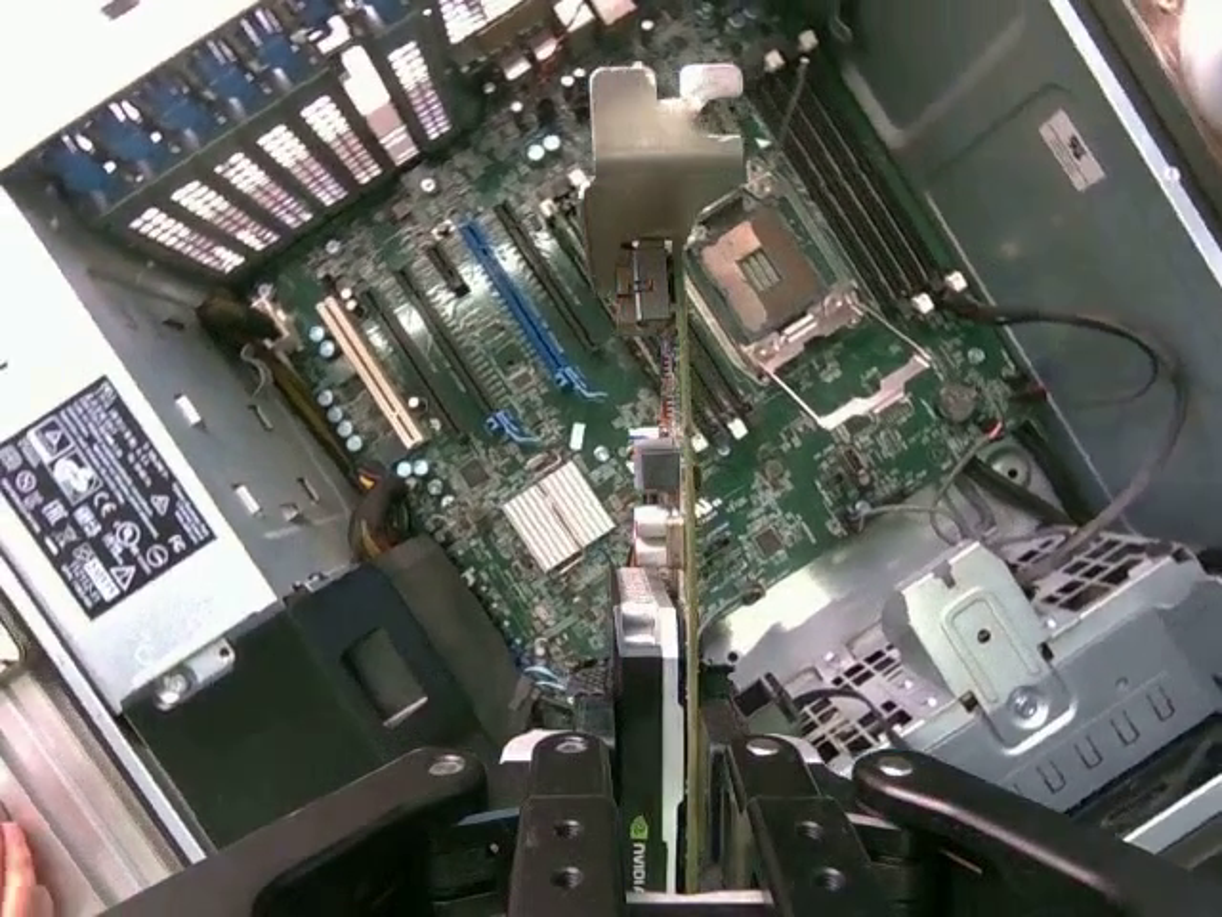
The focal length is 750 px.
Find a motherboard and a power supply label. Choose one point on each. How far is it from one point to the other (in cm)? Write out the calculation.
Motherboard: pixel (468, 367), depth ~ 38.5 cm
Power supply label: pixel (90, 488), depth ~ 24.4 cm
Gap across the image ~ 11.4 cm
Depth gap = 38.5 - 24.4 = 14.1 cm
Distance = sqrt(gap across the image**2 + depth gap**2) = sqrt(11.4**2 + 14.1**2) = 18.1 cm
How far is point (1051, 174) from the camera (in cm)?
30.2
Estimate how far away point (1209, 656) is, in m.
0.307
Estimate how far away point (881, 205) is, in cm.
39.2
